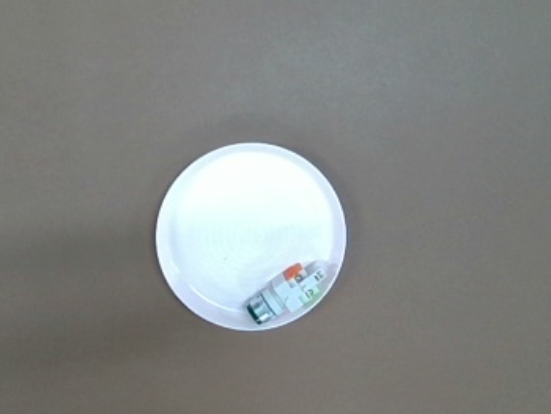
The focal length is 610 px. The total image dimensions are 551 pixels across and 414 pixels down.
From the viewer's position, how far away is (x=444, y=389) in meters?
0.641

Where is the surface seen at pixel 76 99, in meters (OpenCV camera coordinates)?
(-0.193, -0.104, 0.583)

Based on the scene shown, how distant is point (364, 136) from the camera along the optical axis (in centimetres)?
60.8

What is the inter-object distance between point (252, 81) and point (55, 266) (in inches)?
10.60

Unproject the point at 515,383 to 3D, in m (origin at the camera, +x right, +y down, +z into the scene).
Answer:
(0.248, 0.184, 0.646)

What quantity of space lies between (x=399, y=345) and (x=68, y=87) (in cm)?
42.0

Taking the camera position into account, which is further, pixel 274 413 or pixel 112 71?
pixel 274 413

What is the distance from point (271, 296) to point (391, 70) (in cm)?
24.5

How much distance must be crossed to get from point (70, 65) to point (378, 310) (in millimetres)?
390

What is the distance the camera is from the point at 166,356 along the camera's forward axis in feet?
2.019

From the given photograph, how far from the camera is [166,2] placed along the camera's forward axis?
0.581 m

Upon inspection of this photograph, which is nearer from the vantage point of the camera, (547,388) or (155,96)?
(155,96)

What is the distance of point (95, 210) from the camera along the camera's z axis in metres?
0.595

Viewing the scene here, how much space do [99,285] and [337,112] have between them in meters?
0.292

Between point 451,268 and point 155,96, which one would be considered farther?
point 451,268

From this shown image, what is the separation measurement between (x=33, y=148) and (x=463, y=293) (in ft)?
1.488

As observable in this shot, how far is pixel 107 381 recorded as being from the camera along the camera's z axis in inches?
24.15

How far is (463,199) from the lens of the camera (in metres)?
0.622

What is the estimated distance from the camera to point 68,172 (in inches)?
23.21

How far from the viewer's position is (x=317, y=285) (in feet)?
1.937

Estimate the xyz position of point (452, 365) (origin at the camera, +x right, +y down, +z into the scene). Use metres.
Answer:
(0.182, 0.165, 0.639)
